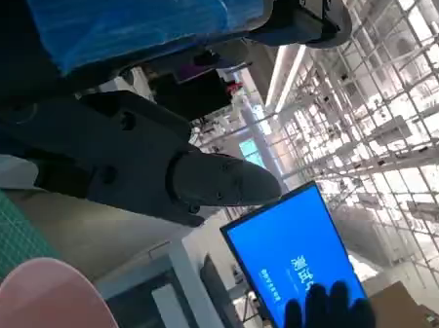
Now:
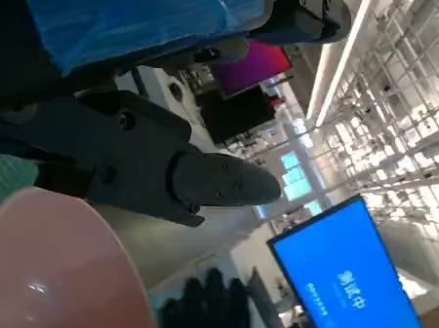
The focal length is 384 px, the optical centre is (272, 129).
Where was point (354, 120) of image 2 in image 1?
[312, 108]
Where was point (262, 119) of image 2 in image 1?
[220, 105]
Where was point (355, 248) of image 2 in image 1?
[309, 234]
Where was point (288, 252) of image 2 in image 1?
[242, 239]
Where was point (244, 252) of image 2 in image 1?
[196, 239]
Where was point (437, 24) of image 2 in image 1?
[393, 15]
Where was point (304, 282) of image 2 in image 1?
[258, 268]
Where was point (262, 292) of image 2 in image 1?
[216, 279]
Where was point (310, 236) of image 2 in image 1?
[265, 222]
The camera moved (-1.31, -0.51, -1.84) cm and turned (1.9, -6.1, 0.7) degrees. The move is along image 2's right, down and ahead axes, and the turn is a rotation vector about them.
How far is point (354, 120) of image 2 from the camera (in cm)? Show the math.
Same point in image 1: (312, 108)
Lens distortion: small
Corrected for the turn = (312, 108) rotated by (-1.9, 6.1, -0.7) degrees = (354, 120)
Parallax in x = 354 - 354 = 0 px, too small to triangulate
Depth ≈ 565.0 cm
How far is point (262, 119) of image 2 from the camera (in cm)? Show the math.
Same point in image 1: (220, 105)
Lens distortion: small
Corrected for the turn = (220, 105) rotated by (-1.9, 6.1, -0.7) degrees = (261, 118)
Parallax in x = 261 - 262 = -1 px, too small to triangulate
Depth ≈ 187.6 cm
